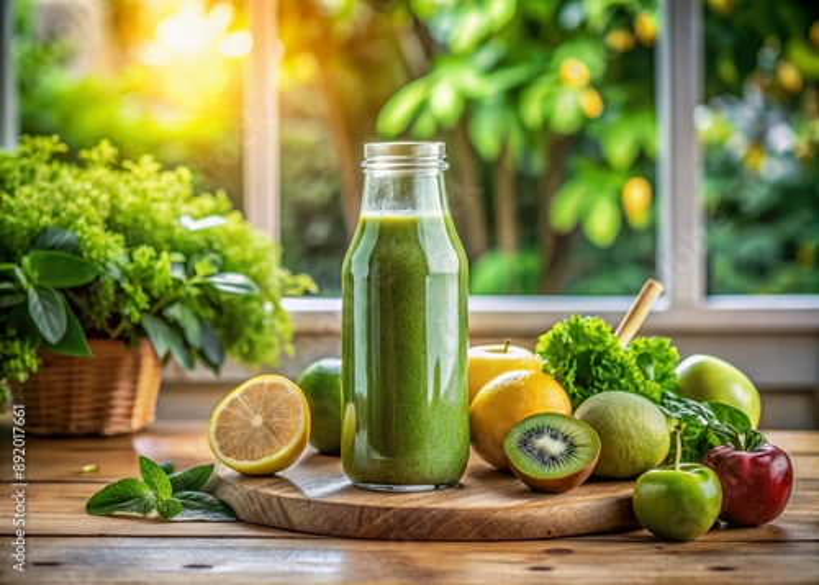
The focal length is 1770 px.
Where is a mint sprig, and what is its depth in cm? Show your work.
Position in the image: (161, 495)
Endpoints: (92, 495), (233, 512)
Span in pixels = √((233 - 92)² + (512 - 495)²) = 142 px
Physical span ≈ 8.1 cm
Depth = focal length × physical span / span in pixels = 1770 × 8.1 / 142 = 101.0 cm
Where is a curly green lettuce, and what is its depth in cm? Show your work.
Position in the image: (606, 361)
Endpoints: (538, 348), (675, 374)
Span in pixels = √((675 - 538)² + (374 - 348)²) = 139 px
Physical span ≈ 8.8 cm
Depth = focal length × physical span / span in pixels = 1770 × 8.8 / 139 = 112.1 cm
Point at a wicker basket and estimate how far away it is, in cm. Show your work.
Position in the image: (94, 390)
Endpoints: (17, 403), (161, 376)
Span in pixels = √((161 - 17)² + (403 - 376)²) = 147 px
Physical span ≈ 10.5 cm
Depth = focal length × physical span / span in pixels = 1770 × 10.5 / 147 = 126.4 cm
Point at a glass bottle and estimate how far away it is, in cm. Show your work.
Position in the image: (403, 326)
Endpoints: (403, 143), (403, 490)
Span in pixels = 490 - 143 = 347 px
Physical span ≈ 19.7 cm
Depth = focal length × physical span / span in pixels = 1770 × 19.7 / 347 = 100.5 cm
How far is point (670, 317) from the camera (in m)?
1.624
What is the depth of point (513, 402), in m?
1.049
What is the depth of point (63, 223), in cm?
122.2
